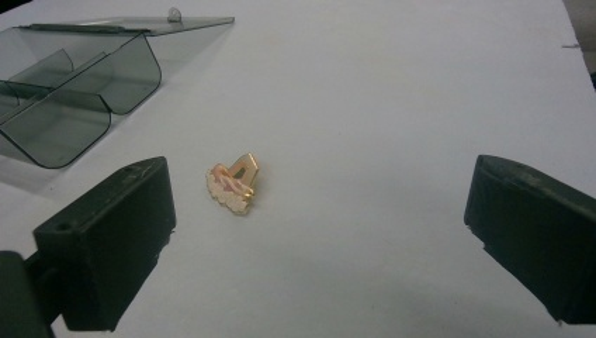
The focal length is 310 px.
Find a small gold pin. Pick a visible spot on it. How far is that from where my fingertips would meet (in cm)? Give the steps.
Where the fingertips would meet: pixel (321, 186), depth ≈ 11.2 cm
Small gold pin: pixel (231, 182), depth ≈ 16.7 cm
Ahead = object depth - fingertip depth = 16.7 - 11.2 = 5.5 cm
Right of the fingertips ≈ -4.5 cm
Down from the fingertips ≈ 0.1 cm
Distance = √(ahead² + right² + down²) = √(5.5² + (-4.5)² + 0.1²) = 7.1 cm
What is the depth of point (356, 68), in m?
0.247
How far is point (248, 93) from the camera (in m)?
0.243
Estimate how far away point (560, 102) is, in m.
0.186
